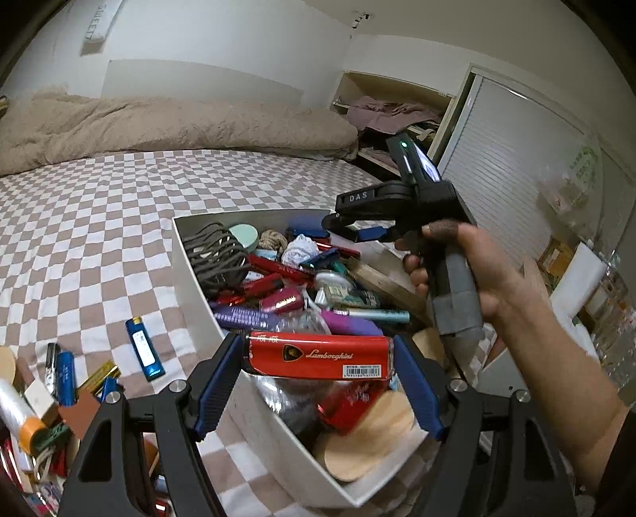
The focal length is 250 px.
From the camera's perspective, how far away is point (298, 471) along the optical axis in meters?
0.112

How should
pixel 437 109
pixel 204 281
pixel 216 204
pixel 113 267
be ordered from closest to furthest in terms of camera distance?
pixel 204 281 → pixel 113 267 → pixel 216 204 → pixel 437 109

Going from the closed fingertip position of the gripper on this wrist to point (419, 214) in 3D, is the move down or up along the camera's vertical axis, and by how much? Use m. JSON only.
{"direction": "up", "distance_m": 0.086}

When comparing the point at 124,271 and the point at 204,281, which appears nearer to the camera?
the point at 204,281

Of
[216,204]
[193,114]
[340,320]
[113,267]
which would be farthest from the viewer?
[193,114]

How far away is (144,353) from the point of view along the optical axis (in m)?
0.203

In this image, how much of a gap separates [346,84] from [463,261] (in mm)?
1675

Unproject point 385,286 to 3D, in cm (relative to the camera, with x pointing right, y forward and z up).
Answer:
(9.2, 31.3, -1.7)

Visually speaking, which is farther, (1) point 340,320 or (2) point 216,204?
(2) point 216,204

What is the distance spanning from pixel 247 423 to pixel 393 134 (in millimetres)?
1346

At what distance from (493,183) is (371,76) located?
967 mm

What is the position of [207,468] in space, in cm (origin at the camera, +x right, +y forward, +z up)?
(-9.3, 14.4, -16.7)

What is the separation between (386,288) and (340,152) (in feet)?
3.748

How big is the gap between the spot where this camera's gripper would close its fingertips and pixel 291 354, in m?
0.027

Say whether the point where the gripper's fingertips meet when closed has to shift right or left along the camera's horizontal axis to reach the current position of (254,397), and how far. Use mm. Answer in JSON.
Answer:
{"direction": "left", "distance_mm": 36}

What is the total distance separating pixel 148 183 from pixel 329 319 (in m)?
0.594

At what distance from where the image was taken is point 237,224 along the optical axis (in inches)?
11.89

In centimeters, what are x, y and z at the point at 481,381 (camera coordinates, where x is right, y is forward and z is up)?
(29.4, 32.9, -19.2)

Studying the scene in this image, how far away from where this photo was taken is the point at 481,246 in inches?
6.51

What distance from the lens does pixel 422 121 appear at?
1.009 meters

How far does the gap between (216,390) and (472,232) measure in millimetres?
206

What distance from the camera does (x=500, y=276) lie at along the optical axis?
0.161m

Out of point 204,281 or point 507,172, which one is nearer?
point 204,281

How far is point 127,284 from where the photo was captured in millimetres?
265

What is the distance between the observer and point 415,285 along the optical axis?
0.210m

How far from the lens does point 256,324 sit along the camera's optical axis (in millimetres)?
202

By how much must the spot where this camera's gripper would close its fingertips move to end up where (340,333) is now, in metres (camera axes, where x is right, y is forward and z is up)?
(0.023, 0.086, -0.020)
